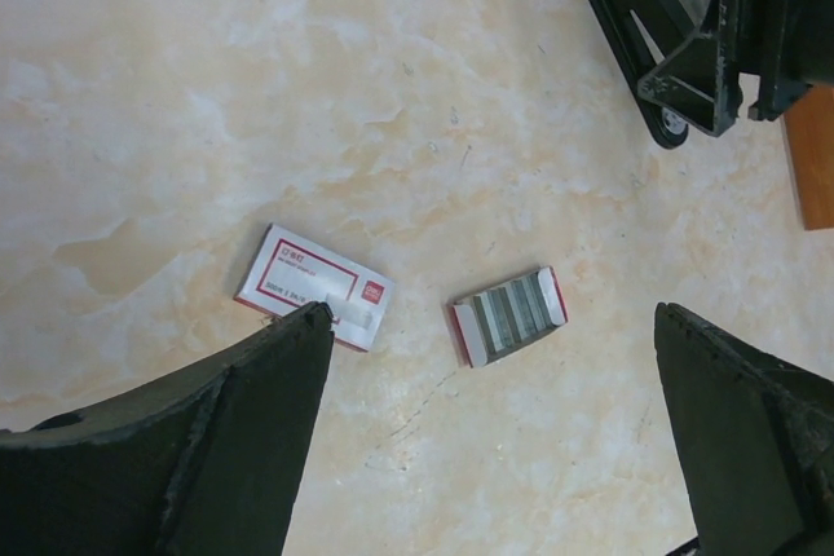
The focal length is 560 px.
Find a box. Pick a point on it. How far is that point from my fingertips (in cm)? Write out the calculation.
Where the fingertips would meet: pixel (491, 318), depth ≈ 14.9 cm
Box: pixel (301, 274), depth ≈ 26.4 cm
Forward = object depth − fingertip depth = 26.4 − 14.9 = 11.5 cm
Right of the fingertips ≈ -9.0 cm
Down from the fingertips ≈ -0.6 cm
Distance = √(forward² + right² + down²) = √(11.5² + (-9.0)² + (-0.6)²) = 14.6 cm
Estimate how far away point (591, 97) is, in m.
0.402
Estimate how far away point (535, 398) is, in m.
0.346
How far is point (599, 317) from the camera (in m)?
0.382
